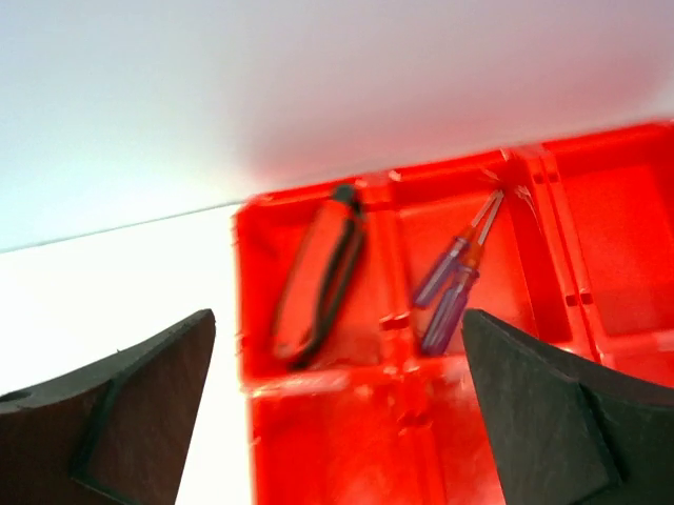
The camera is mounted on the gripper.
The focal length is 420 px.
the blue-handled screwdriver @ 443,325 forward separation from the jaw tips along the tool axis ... 10 centimeters
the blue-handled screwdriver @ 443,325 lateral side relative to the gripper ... right
